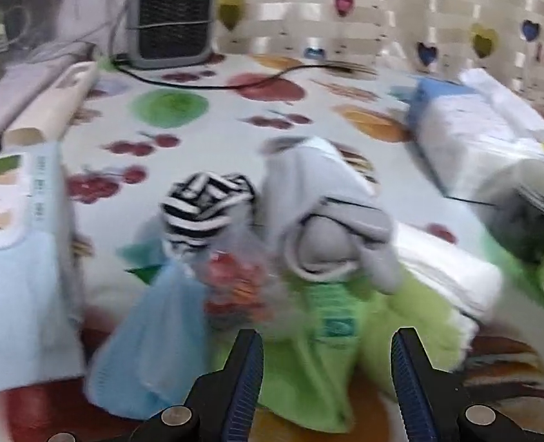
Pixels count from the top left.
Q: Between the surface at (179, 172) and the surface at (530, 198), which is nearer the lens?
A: the surface at (530, 198)
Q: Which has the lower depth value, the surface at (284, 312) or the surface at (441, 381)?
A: the surface at (441, 381)
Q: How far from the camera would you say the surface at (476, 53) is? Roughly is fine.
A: roughly 70 cm
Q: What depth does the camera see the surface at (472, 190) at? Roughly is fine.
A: roughly 31 cm
